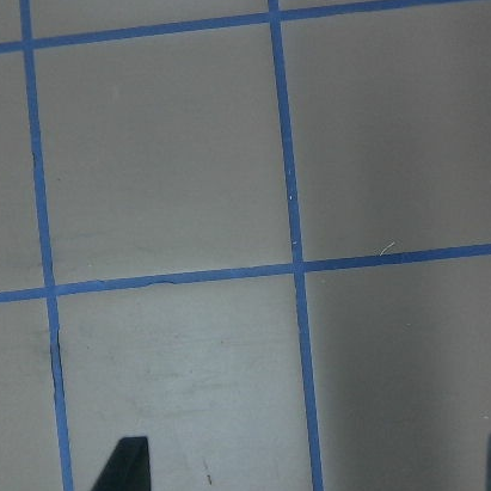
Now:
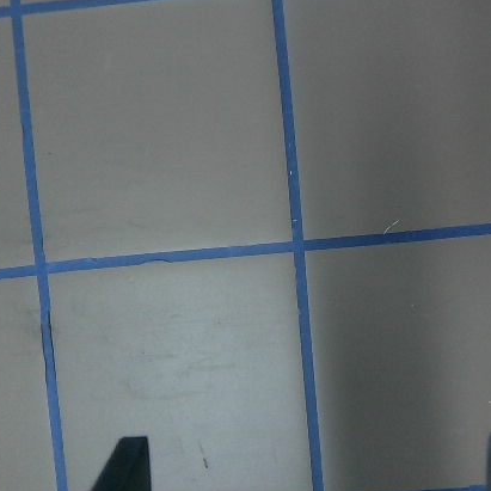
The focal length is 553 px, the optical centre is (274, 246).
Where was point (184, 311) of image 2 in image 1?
[188, 331]
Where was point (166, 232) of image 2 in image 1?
[171, 255]
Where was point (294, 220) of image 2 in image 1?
[294, 242]
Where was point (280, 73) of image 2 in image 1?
[279, 103]
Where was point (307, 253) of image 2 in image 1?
[307, 274]
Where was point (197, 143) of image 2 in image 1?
[201, 170]
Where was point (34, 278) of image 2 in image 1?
[43, 300]
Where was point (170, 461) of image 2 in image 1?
[175, 478]
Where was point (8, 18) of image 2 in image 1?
[20, 52]
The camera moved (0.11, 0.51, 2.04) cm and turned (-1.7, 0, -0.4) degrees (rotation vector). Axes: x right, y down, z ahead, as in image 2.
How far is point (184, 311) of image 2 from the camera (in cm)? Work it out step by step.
Match in image 1: (188, 331)
Lens distortion: small
Corrected for the turn = (188, 331) rotated by (1.7, 0, 0.4) degrees = (188, 314)
Parallax in x = 188 - 184 = 4 px, too small to triangulate
Estimated depth ≈ 51.4 cm
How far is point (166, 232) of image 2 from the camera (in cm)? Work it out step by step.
Match in image 1: (171, 255)
Lens distortion: small
Corrected for the turn = (171, 255) rotated by (1.7, 0, 0.4) degrees = (171, 238)
Parallax in y = 238 - 232 = 6 px, too small to triangulate
Estimated depth ≈ 51.3 cm
